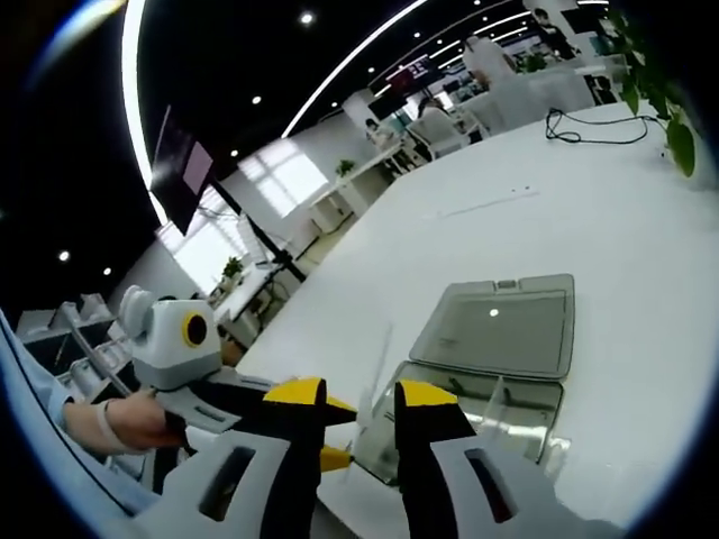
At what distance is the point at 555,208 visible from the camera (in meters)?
0.28

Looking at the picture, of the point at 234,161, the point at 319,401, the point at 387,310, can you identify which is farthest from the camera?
the point at 234,161

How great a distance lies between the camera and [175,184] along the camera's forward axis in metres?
0.73

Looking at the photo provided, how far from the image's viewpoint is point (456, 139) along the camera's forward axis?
1.68 metres

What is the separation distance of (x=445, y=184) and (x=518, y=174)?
27.1cm

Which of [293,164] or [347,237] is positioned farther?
[293,164]

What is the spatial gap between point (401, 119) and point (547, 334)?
3729mm

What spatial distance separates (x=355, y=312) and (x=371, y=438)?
27.6 cm

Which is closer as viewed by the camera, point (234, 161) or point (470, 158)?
point (470, 158)

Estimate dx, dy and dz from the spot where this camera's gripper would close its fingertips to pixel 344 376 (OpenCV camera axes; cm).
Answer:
(-2.8, 9.1, 20.7)

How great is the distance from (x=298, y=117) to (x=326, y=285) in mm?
5289

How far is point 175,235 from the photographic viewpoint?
3.65 metres

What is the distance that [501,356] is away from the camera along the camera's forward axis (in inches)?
6.85

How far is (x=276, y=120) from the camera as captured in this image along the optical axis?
4.15 meters

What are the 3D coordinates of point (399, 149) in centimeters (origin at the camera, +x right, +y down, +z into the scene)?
(59.8, -192.2, 327.2)

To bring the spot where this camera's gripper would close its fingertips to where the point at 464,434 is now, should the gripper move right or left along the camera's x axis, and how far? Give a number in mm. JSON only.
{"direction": "right", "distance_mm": 31}

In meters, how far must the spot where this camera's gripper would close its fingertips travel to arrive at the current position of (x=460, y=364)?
0.12

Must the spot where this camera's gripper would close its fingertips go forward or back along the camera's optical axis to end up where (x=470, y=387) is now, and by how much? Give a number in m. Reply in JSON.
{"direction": "forward", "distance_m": 0.061}

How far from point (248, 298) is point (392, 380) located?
0.70 meters

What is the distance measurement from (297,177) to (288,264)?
465.4 centimetres

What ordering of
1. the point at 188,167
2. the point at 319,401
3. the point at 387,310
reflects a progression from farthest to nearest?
1. the point at 188,167
2. the point at 387,310
3. the point at 319,401

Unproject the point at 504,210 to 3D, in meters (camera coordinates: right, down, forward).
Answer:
(0.268, -0.119, 0.372)

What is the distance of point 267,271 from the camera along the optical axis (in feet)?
2.79

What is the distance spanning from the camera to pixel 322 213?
4.68 m

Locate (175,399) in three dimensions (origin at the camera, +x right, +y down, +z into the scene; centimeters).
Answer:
(-12.3, 8.3, 10.6)

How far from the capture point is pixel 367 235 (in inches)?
30.27

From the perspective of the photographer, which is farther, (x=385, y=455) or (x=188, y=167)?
(x=188, y=167)
